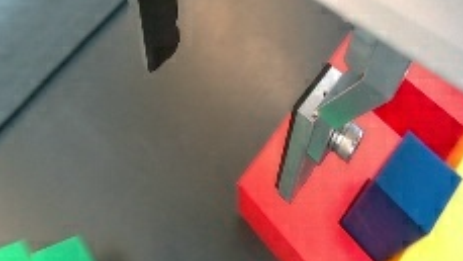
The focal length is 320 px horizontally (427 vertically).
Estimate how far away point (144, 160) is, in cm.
29.7
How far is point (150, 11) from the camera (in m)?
0.152
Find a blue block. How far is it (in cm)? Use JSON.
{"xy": [413, 177], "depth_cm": 15.8}
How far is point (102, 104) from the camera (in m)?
0.319
